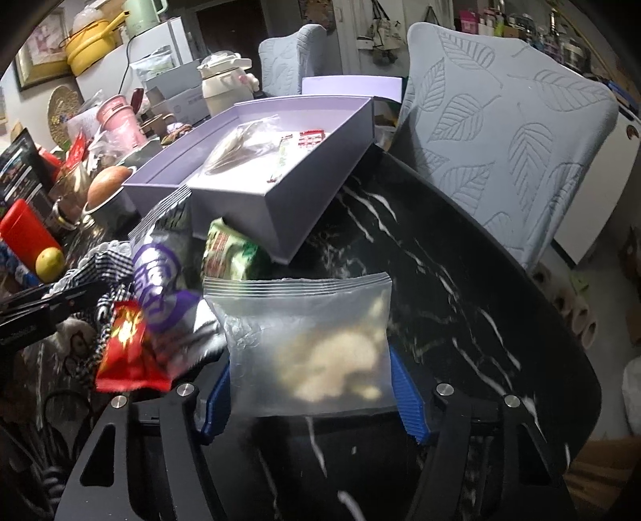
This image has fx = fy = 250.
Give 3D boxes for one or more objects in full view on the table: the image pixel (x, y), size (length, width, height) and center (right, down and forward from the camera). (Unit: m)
- green snack packet: [228, 254], [0.038, 0.033, 0.036], [-0.054, 0.000, 0.154] m

